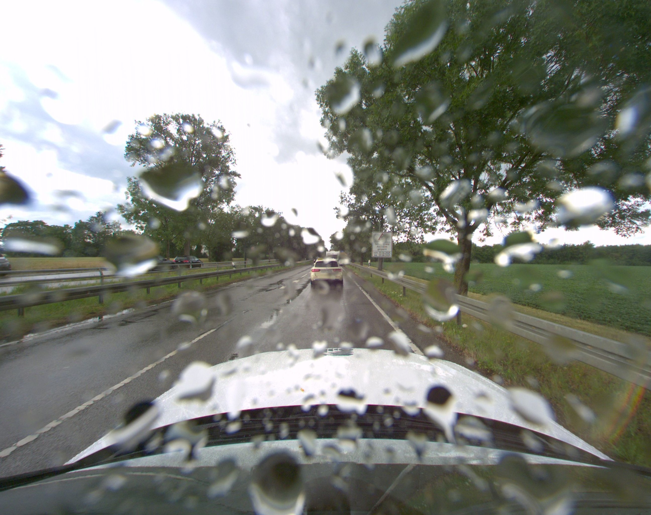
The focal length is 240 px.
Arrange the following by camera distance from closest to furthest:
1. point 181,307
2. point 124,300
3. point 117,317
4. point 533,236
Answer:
point 117,317, point 181,307, point 124,300, point 533,236

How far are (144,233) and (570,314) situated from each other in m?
40.5

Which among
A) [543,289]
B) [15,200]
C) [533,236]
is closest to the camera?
[533,236]

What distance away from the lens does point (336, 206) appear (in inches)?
1251

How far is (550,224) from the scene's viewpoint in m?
12.5

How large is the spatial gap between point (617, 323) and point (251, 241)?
63830 millimetres

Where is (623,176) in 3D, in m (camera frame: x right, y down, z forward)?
(6.78, -1.81, 5.63)

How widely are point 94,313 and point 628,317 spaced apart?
66.1 feet

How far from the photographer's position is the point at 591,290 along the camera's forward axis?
794 inches

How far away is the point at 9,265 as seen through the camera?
52.2 ft

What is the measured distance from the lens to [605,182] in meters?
6.09

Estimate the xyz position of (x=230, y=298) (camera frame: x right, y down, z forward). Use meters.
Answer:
(-3.99, 1.65, 9.73)

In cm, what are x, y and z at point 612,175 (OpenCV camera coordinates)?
(703, -197, 606)

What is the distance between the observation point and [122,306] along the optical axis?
7.71 meters

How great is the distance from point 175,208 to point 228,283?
967 inches

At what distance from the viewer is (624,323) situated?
10052mm

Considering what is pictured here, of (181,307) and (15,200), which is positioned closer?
(181,307)

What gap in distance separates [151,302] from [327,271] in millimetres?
7568

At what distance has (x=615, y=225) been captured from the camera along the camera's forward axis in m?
6.63

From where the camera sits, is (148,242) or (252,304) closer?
(252,304)

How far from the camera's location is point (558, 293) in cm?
1775

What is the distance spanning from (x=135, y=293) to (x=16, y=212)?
96.3 ft

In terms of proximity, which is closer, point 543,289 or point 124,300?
point 124,300
